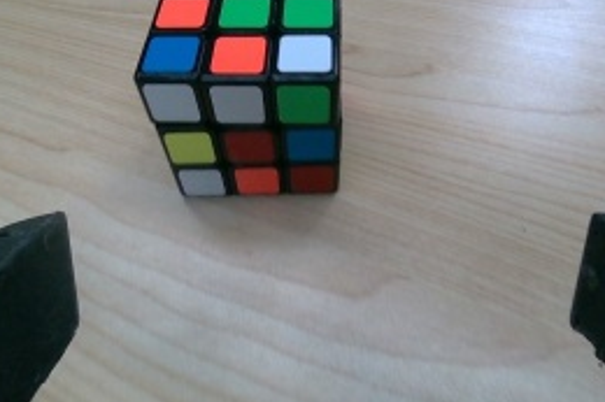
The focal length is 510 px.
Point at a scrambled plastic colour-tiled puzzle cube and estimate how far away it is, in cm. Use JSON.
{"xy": [238, 66], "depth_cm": 14.1}
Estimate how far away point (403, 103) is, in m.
0.203
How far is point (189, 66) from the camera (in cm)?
14.2
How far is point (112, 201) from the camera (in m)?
0.185
